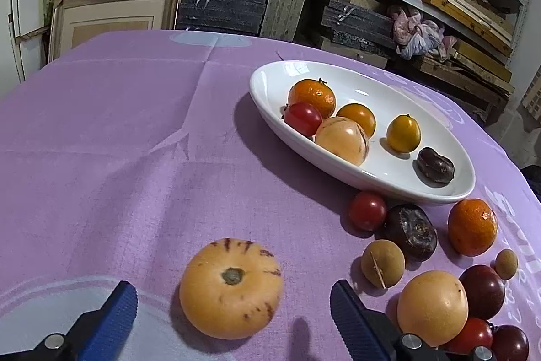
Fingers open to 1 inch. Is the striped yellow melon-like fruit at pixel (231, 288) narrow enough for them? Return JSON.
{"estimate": false}
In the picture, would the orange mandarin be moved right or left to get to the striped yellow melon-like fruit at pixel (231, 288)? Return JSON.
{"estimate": "left"}
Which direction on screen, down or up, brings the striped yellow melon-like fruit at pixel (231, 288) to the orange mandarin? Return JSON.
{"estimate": "up"}
